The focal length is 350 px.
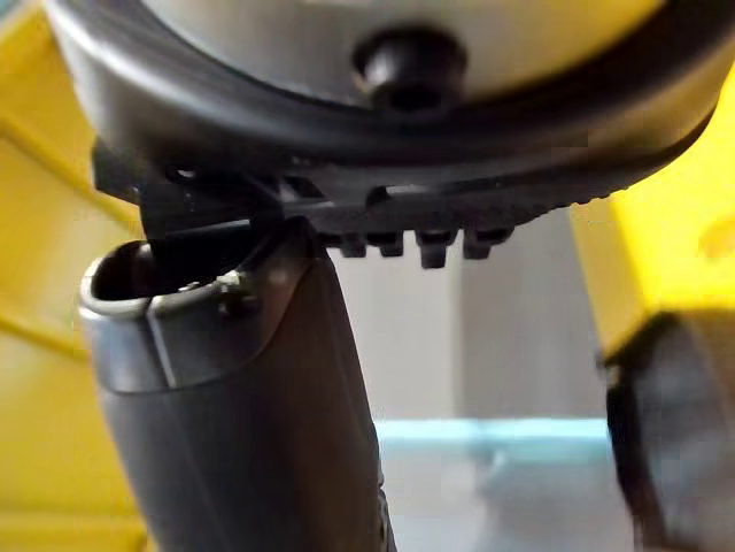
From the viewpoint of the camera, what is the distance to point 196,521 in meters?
0.069

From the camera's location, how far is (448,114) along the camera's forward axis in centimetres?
5.5

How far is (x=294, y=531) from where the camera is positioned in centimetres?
7.3

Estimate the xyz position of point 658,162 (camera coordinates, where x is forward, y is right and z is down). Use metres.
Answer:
(0.063, 0.051, -0.021)

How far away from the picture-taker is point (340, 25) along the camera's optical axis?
4.5 cm

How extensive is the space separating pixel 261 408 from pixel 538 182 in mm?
66

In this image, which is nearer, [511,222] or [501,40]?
[501,40]

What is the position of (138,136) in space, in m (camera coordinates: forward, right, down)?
(0.058, -0.040, -0.024)

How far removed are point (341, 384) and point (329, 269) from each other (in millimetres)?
27

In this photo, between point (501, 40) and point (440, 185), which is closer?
point (501, 40)

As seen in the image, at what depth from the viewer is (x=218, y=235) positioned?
7.0cm

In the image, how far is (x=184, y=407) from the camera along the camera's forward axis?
0.063m

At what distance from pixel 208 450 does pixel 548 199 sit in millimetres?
81

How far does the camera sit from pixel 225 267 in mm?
68

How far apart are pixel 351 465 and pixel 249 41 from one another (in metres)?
0.084

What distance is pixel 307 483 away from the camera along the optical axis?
7.2cm

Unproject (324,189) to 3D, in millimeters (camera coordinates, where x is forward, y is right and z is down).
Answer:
(67, -10, -18)

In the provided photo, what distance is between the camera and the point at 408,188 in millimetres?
70

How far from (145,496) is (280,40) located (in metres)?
0.085

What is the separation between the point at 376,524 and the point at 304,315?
0.196 ft

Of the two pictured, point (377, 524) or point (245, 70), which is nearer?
point (245, 70)
